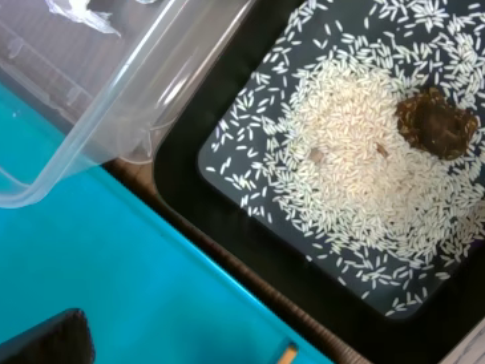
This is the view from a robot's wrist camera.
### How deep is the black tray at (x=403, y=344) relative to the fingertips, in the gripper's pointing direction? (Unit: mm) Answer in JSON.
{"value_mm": 122}

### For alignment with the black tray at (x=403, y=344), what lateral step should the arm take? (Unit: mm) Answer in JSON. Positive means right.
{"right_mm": 64}

